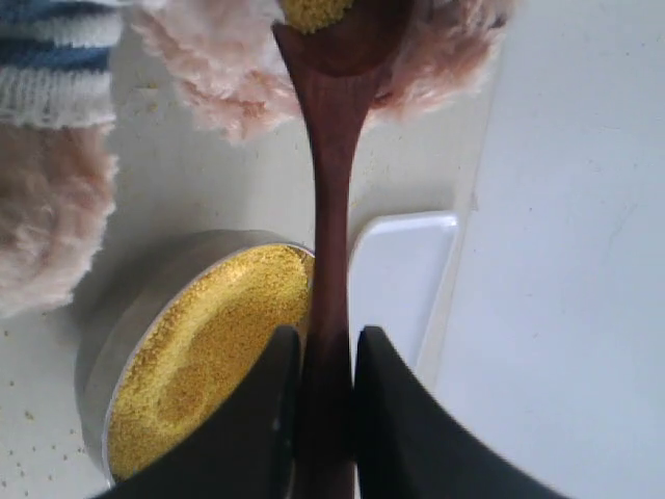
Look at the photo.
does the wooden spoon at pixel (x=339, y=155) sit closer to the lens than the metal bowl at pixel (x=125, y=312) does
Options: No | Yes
Yes
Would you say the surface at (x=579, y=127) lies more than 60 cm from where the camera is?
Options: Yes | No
No
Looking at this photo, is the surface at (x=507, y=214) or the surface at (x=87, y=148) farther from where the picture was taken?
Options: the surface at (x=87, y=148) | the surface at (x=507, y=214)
the surface at (x=507, y=214)
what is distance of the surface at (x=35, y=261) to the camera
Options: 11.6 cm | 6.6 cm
11.6 cm
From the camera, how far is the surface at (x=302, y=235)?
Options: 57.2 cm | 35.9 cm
35.9 cm
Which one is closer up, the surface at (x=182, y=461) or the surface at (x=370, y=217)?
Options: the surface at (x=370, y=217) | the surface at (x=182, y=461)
the surface at (x=182, y=461)
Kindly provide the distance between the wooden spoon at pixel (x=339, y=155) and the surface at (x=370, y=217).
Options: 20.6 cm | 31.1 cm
31.1 cm
